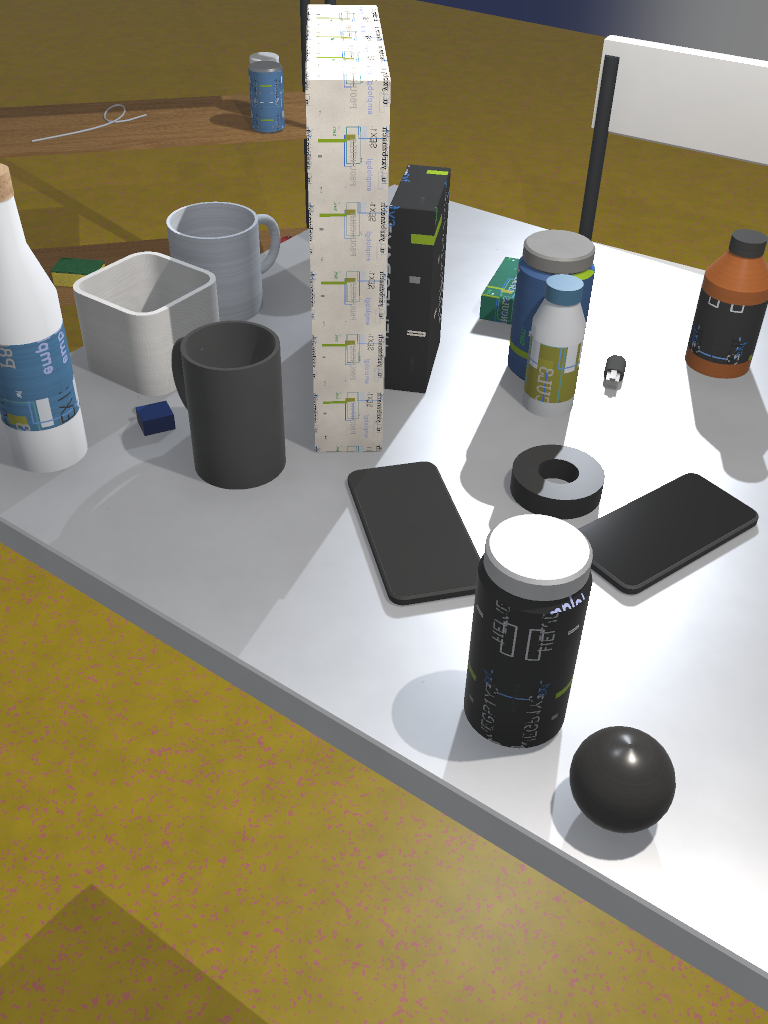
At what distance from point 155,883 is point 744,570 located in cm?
105.2

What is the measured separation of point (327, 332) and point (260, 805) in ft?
3.28

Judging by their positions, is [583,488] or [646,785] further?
[583,488]

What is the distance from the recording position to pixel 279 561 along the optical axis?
2.398 ft

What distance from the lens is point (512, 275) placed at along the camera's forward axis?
1.03 m

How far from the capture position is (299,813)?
5.090 ft

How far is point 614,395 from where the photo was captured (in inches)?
35.87

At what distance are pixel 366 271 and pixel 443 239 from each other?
17.6 centimetres

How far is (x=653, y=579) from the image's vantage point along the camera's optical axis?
0.71m

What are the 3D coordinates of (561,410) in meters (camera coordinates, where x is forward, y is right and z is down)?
(0.879, 0.153, -0.088)

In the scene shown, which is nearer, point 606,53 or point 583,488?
point 583,488

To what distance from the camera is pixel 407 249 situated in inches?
32.43

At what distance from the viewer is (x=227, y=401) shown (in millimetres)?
743

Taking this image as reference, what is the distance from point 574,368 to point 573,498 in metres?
0.15

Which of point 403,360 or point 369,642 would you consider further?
point 403,360

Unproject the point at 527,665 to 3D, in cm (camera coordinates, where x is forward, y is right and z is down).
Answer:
(55.5, 7.8, 8.4)

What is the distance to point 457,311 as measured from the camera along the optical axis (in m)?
1.03
